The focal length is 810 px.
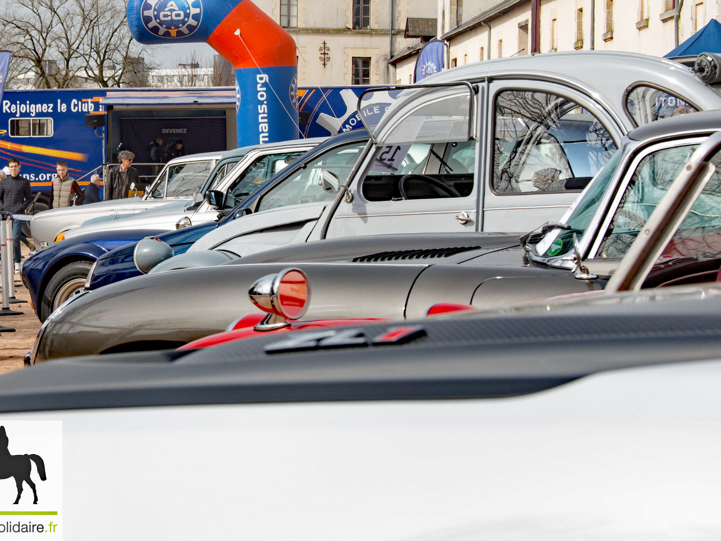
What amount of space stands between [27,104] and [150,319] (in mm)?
21671

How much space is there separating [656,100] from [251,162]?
16.7ft

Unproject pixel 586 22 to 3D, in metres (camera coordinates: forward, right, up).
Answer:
(31.10, 8.61, 9.44)

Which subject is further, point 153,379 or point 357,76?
point 357,76

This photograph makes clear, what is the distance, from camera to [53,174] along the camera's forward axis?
74.6 ft

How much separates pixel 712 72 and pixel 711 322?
11.8 ft

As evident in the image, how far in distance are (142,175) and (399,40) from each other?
40706 mm

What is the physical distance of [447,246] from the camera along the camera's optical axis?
3951 millimetres

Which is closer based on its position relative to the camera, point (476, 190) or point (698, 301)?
point (698, 301)

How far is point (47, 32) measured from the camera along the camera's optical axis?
47367 mm

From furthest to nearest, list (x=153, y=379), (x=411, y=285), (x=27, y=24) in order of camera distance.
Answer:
(x=27, y=24) > (x=411, y=285) > (x=153, y=379)

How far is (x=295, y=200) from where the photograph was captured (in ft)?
21.1

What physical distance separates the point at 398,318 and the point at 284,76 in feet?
35.8

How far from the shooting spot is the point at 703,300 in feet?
4.00

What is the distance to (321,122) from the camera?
2092 cm

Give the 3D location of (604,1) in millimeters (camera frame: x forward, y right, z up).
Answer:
(29725, 8878, 9760)

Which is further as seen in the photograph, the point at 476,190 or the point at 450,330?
the point at 476,190

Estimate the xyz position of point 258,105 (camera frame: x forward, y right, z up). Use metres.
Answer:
(12.87, -1.61, 2.62)

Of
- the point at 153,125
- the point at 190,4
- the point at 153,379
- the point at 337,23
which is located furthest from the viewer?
the point at 337,23

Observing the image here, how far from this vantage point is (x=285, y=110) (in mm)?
13013

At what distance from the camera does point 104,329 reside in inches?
121

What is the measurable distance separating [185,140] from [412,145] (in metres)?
17.7

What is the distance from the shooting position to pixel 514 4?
117 ft
